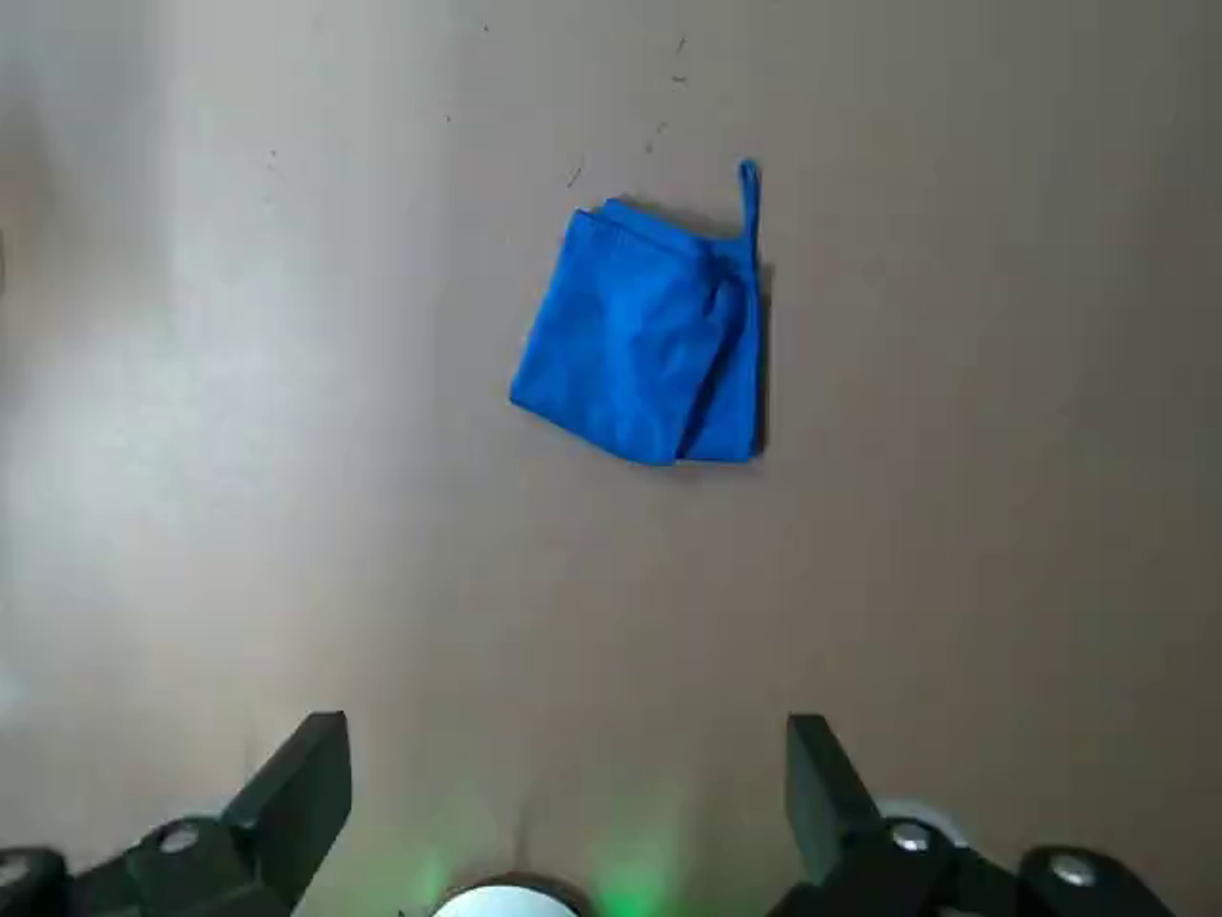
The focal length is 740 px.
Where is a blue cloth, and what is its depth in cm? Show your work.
Location: (642, 348)
Edges: (634, 211), (634, 459)
Size in pixels = 459 − 211 = 248 px
Actual size ≈ 15.7 cm
Depth = focal length × actual size / size in pixels = 740 × 15.7 / 248 = 46.8 cm
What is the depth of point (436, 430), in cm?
51.4
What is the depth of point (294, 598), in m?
0.555
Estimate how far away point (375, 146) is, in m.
0.465
